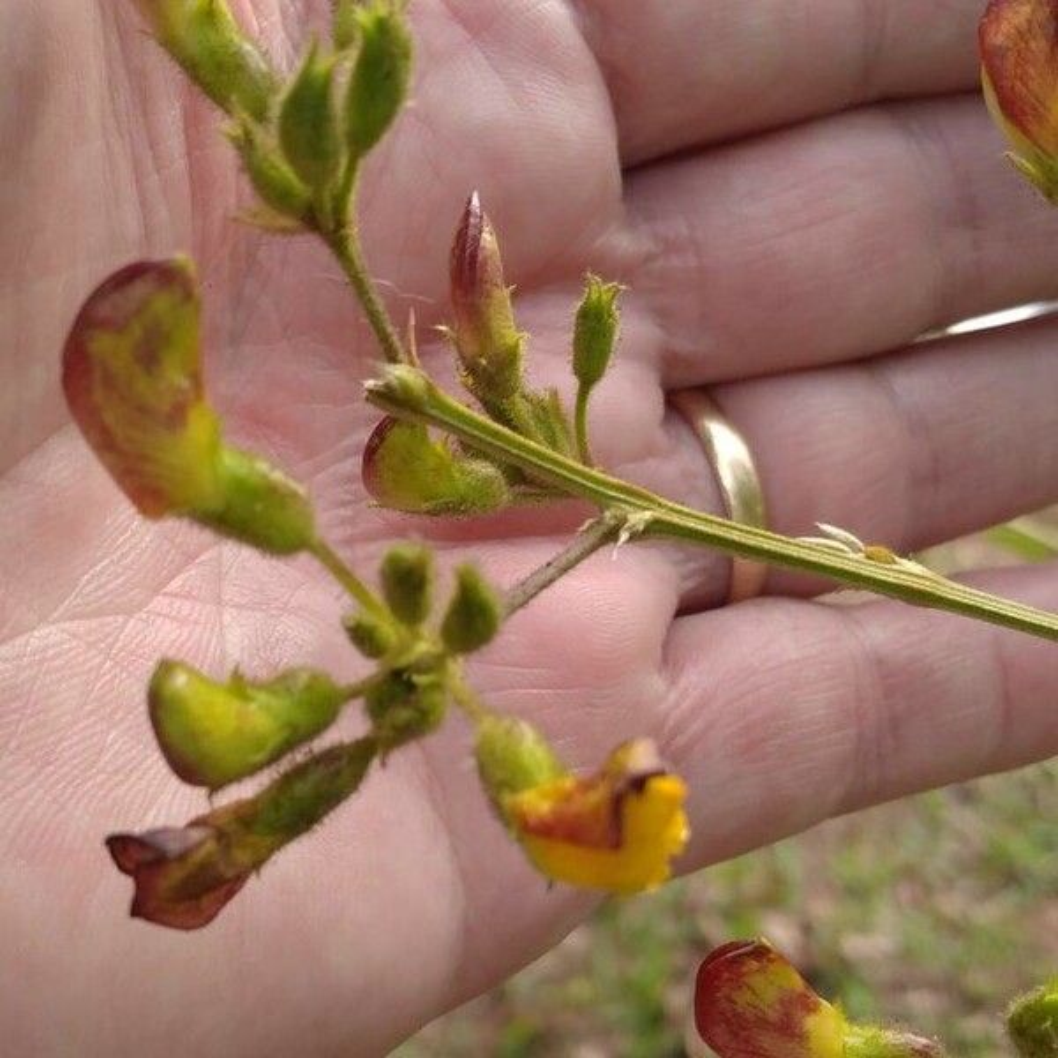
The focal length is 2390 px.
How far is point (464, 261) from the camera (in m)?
0.176
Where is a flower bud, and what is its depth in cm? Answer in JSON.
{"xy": [168, 413], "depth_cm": 15.0}
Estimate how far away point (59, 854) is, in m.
0.203
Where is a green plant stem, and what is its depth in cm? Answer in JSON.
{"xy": [365, 290], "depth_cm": 16.1}
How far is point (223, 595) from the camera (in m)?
0.222
